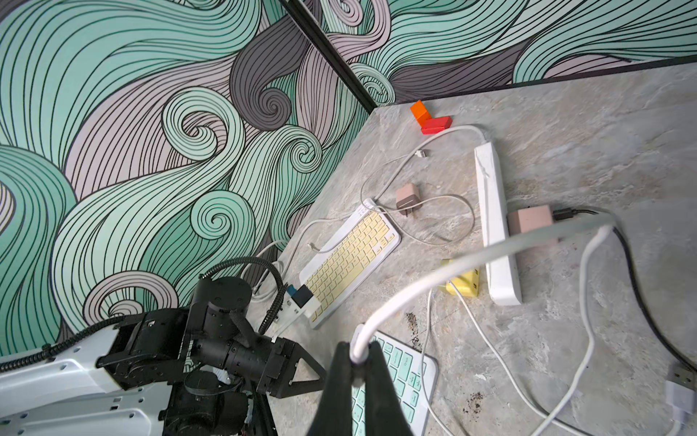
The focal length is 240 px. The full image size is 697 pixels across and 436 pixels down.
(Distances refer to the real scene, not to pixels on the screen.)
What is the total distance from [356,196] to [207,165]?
0.391 m

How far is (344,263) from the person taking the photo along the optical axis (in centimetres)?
51.1

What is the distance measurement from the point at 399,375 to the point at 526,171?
32.0 centimetres

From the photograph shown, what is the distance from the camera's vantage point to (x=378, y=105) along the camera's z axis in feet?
2.633

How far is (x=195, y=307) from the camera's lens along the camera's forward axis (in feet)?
1.063

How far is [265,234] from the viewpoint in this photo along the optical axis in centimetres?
74.9

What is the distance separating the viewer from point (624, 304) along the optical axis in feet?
0.752

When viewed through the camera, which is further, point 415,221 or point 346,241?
point 346,241

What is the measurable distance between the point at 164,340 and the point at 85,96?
0.510m

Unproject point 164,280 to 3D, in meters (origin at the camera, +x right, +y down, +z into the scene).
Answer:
(-0.497, 0.158, 0.638)

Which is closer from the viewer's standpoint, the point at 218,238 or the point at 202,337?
the point at 202,337

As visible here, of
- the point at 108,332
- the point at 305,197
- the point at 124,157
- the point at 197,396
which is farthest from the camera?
the point at 305,197

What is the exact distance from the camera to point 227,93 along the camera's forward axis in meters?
0.619

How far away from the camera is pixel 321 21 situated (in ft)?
2.131

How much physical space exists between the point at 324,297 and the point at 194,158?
18.15 inches

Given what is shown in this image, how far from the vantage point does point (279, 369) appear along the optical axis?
1.123 feet

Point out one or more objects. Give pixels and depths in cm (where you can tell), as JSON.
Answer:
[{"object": "white cable", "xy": [471, 261]}, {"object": "mint keyboard", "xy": [396, 374]}, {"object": "power strip", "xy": [494, 226], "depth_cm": 30.6}]

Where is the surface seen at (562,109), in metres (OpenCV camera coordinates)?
(0.305, -0.145, 0.358)
